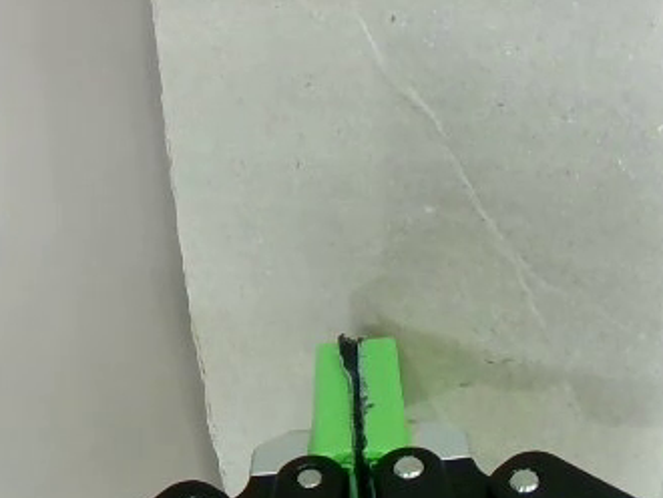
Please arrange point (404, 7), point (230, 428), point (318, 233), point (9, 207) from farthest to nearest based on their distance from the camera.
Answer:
point (9, 207) > point (230, 428) > point (318, 233) > point (404, 7)

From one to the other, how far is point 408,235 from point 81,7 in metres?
0.121

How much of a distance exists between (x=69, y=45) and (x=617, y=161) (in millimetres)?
159

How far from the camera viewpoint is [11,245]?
228 millimetres

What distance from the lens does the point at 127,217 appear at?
0.729 feet

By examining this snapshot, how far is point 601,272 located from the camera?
16.0 centimetres

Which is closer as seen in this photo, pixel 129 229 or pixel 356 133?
pixel 356 133

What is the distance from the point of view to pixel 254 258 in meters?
0.177

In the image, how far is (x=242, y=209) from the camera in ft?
0.569

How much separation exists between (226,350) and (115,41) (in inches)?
3.83

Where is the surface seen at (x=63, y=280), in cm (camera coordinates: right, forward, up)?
(-8.9, 23.0, -1.1)

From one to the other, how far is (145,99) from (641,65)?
5.51 inches

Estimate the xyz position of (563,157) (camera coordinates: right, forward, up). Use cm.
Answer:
(5.1, 15.4, 1.9)

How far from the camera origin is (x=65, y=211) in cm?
22.3

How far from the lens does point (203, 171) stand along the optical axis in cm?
17.3

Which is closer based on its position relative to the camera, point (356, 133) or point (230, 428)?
point (356, 133)

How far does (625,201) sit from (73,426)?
201mm

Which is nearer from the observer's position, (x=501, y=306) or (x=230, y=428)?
(x=501, y=306)

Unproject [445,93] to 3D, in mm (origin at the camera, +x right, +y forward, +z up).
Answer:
(25, 155, 34)

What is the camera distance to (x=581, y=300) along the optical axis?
6.41 inches

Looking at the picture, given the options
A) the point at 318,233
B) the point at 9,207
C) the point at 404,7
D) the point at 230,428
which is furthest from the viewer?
the point at 9,207

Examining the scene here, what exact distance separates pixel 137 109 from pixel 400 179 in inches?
3.62

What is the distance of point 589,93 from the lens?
0.148 meters
